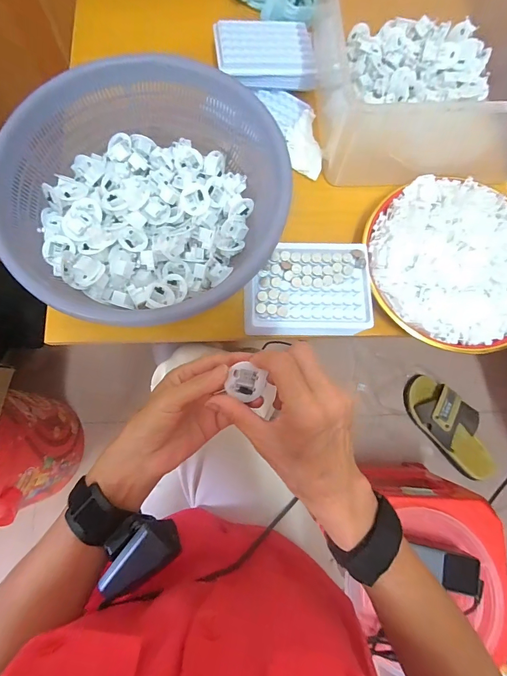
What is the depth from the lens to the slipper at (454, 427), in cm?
86.8
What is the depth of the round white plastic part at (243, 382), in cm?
29.1
